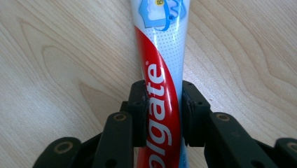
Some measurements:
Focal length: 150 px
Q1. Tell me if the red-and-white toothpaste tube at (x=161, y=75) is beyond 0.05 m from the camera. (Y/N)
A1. Y.

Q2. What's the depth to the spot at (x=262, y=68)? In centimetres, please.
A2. 13 cm.

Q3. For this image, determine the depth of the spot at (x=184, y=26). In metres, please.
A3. 0.08 m.

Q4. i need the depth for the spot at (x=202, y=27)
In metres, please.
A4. 0.13 m.

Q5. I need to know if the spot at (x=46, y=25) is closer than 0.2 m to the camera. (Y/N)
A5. Y.

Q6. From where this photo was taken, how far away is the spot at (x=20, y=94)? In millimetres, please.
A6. 122 mm.

